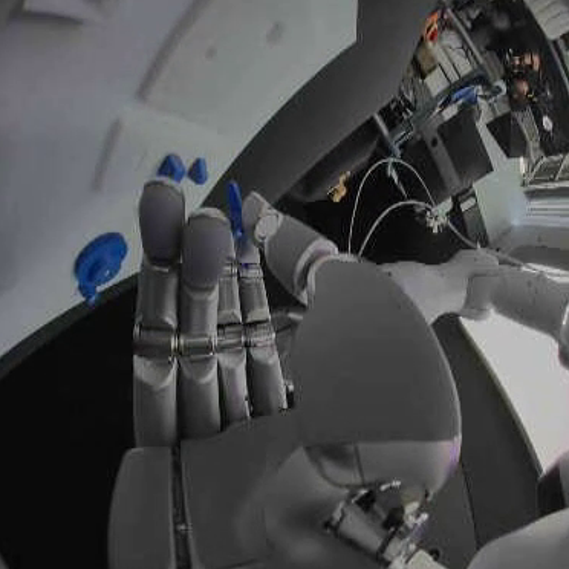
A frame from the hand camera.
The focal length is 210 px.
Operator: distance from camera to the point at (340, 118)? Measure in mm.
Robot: The estimated depth of the point at (340, 118) from the camera is 383 millimeters.
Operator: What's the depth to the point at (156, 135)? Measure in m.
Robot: From where the picture was taken, the point at (156, 135) is about 0.125 meters away.
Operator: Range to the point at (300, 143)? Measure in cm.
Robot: Along the camera's viewing axis, the point at (300, 143) is 37.6 centimeters out.
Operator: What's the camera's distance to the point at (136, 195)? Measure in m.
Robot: The point at (136, 195) lies at roughly 0.160 meters from the camera.
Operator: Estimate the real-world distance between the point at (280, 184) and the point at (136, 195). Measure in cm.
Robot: A string stretched from the point at (280, 184) to the point at (136, 195) would measure 43.0 centimeters.
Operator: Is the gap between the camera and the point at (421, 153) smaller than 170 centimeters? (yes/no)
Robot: Yes
